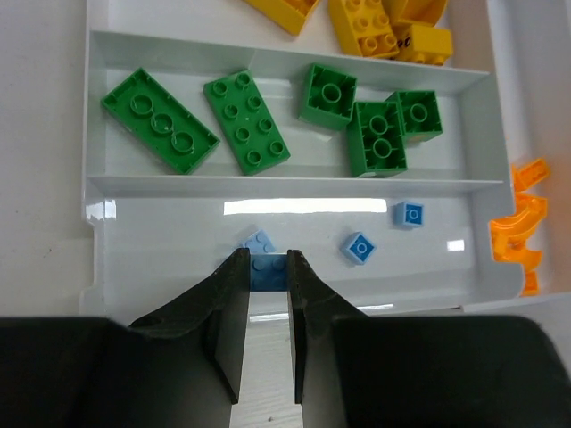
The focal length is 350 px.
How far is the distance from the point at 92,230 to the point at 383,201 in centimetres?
18.7

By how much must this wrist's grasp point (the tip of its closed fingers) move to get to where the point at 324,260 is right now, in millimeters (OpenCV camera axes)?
(30, 11, 81)

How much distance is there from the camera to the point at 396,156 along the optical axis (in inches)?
9.07

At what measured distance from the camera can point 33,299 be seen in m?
0.187

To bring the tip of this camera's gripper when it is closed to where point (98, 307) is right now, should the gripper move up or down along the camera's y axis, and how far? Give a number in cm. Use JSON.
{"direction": "down", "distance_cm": 3.0}

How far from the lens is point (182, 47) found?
0.652 ft

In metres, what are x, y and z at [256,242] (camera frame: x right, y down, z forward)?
(-0.019, 0.014, 0.210)

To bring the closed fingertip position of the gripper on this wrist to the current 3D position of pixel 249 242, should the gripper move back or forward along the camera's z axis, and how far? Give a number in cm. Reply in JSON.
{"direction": "forward", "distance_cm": 5.8}

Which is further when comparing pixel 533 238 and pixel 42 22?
pixel 533 238

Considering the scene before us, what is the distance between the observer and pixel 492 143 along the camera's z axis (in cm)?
24.7

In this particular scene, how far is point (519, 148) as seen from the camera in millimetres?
289

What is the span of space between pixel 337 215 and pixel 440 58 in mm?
131

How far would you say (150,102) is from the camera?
0.669 feet

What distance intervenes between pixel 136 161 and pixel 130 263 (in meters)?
0.060

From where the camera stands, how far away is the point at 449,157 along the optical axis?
266 mm

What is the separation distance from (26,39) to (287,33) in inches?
6.31

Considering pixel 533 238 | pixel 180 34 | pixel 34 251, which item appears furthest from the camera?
pixel 533 238

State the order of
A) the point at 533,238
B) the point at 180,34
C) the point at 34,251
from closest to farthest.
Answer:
the point at 34,251
the point at 180,34
the point at 533,238

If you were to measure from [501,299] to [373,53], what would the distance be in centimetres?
18.8

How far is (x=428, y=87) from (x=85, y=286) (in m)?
0.265

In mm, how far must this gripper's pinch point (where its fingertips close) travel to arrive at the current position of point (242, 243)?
63

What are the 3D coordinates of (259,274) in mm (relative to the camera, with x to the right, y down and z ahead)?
(-12, 24, 150)

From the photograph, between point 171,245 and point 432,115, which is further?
point 432,115

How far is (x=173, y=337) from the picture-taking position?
47 mm

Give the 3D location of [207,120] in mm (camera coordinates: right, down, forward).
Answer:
(-51, -62, 220)

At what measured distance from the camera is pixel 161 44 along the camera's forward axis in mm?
195

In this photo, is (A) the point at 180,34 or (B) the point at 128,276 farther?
(A) the point at 180,34
